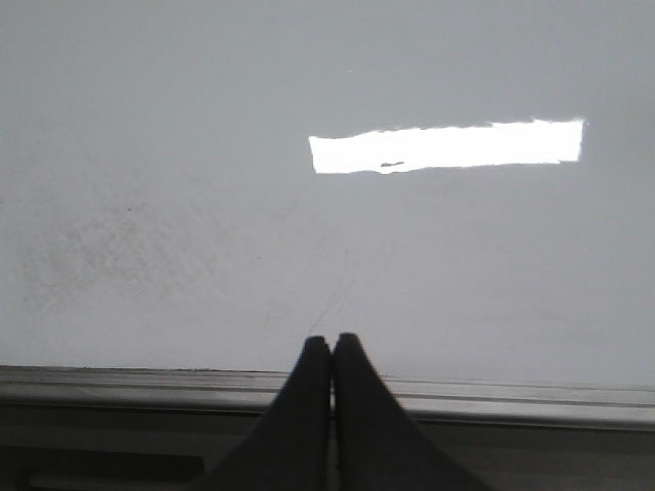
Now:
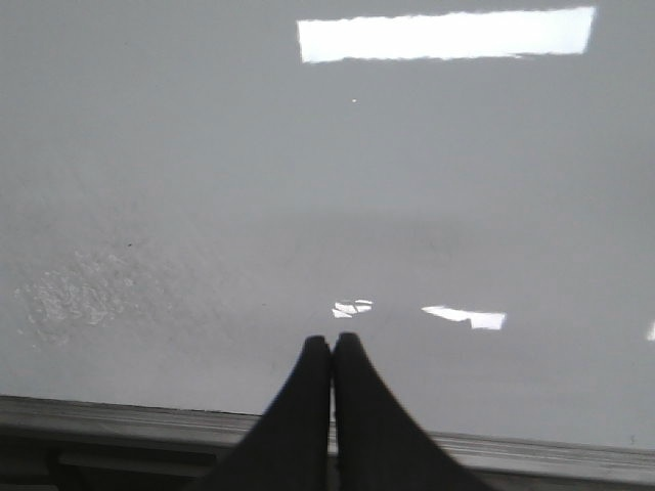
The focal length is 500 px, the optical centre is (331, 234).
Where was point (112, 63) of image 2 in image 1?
[129, 54]
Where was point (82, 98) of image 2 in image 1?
[99, 83]
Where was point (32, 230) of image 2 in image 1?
[36, 200]
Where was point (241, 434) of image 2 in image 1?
[229, 390]
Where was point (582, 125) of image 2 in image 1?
[564, 73]
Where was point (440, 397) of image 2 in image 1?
[445, 341]
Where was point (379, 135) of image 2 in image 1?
[372, 95]
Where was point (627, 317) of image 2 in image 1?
[635, 246]
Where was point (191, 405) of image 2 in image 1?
[178, 365]
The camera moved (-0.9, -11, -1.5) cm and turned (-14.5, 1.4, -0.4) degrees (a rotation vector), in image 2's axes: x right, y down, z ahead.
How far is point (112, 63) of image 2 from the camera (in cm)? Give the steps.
Same point in image 1: (129, 54)
Lens distortion: small
Without the rotation = (129, 54) rotated by (14.5, -1.4, 0.4) degrees = (87, -112)
Shift in y = -112 − 63 = -175 px
Pixels from centre = -112 − 234 = -346 px
Depth = (focal length × move down − pixels from centre × move ahead) / shift = (500 × (-11) − (-346) × (-1.5)) / (-175) = (-5500 − 519) / (-175) = -6019 / (-175) = 34.4 cm
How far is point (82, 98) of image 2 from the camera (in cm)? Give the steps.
Same point in image 1: (99, 83)
Lens distortion: small
Without the rotation = (99, 83) rotated by (14.5, -1.4, 0.4) degrees = (56, -75)
Shift in y = -75 − 98 = -173 px
Pixels from centre = -75 − 234 = -309 px
Depth = (focal length × move down − pixels from centre × move ahead) / shift = (500 × (-11) − (-309) × (-1.5)) / (-173) = (-5500 − 463.5) / (-173) = -5963.5 / (-173) = 34.5 cm
